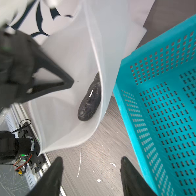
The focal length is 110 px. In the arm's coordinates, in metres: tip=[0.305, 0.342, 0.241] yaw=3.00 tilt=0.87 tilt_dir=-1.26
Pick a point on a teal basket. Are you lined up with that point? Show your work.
Teal basket: pixel (147, 71)
Spot straight below the gripper: (134, 144)
Offset right in the image ≈ 0.050 m
Offset up in the image ≈ 0.159 m
Image right, in the arm's axes = (cos(yaw), sin(yaw)) = (cos(3.00), sin(3.00)) = (-0.990, 0.141)
Image up, in the arm's axes = (-sin(yaw), cos(yaw)) = (-0.141, -0.990)
Move = offset right * image right + offset up * image up = 0.050 * (-0.990, 0.141) + 0.159 * (-0.141, -0.990) = (-0.072, -0.150) m
Goal = tip + move = (0.305, 0.342) + (-0.072, -0.150) = (0.233, 0.192) m
Length of the move = sqrt((-0.072)^2 + (-0.150)^2) = 0.166 m
Lined up (within 0.02 m)? 0.166 >= 0.02, so no
